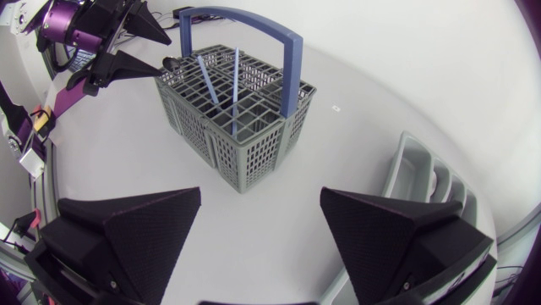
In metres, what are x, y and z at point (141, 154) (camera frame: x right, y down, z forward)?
(-0.222, 0.022, 0.302)

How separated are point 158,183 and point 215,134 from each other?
0.152 metres

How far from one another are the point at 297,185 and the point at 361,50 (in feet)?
1.716

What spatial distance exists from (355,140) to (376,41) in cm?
37.6

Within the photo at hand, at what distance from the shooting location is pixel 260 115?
0.202 m

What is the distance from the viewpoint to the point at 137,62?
0.186m

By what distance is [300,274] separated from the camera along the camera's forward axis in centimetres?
20.6

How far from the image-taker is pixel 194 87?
0.236 m

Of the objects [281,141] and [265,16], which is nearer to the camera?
[281,141]

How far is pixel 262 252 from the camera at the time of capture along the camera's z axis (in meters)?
0.224

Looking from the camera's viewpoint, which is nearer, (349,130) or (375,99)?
(349,130)

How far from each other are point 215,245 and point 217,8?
0.975ft

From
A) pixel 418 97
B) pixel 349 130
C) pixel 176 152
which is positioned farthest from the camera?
pixel 418 97

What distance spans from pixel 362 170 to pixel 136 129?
0.453 metres

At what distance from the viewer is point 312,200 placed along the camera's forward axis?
27.6 centimetres

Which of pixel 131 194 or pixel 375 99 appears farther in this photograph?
pixel 375 99

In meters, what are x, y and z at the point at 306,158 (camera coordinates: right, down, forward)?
(0.075, 0.028, 0.326)

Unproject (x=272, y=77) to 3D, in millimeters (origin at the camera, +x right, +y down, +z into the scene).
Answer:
(14, -94, 267)

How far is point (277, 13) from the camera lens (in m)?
0.663

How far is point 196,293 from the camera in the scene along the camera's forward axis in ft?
0.582

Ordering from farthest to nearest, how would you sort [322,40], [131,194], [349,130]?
1. [322,40]
2. [349,130]
3. [131,194]

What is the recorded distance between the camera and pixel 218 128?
0.192 meters

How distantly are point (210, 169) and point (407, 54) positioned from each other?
24.55 inches
